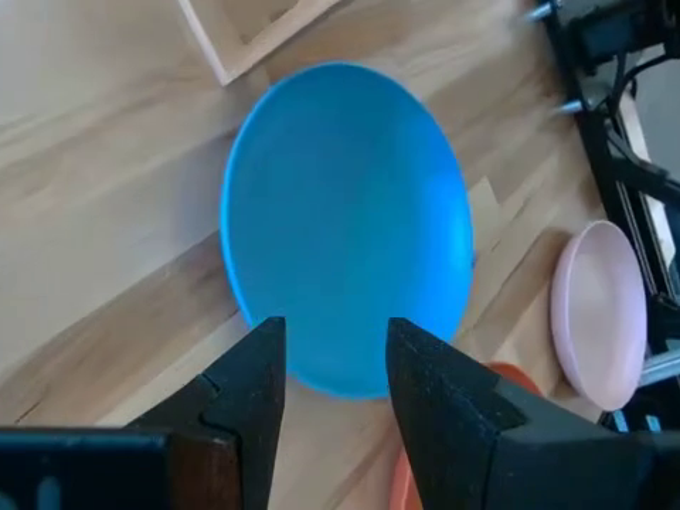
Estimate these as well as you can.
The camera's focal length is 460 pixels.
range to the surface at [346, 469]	0.295 m
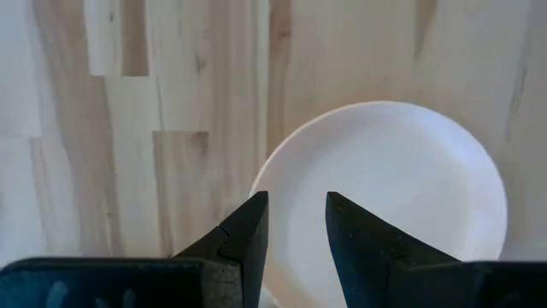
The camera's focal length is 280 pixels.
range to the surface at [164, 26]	0.196 m
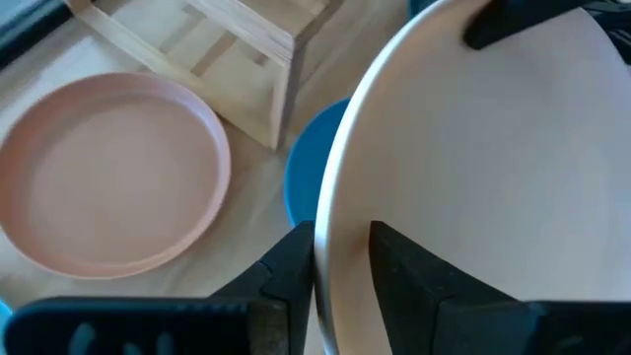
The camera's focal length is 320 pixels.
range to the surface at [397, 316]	0.081 m
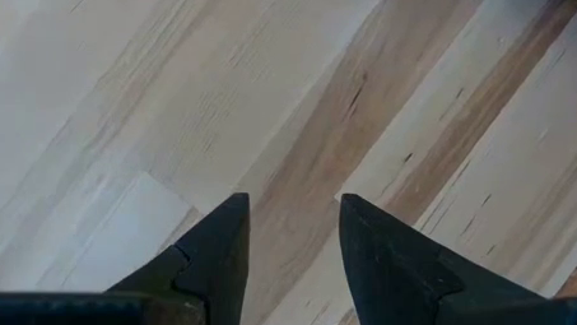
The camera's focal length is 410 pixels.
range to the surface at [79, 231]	0.206 m
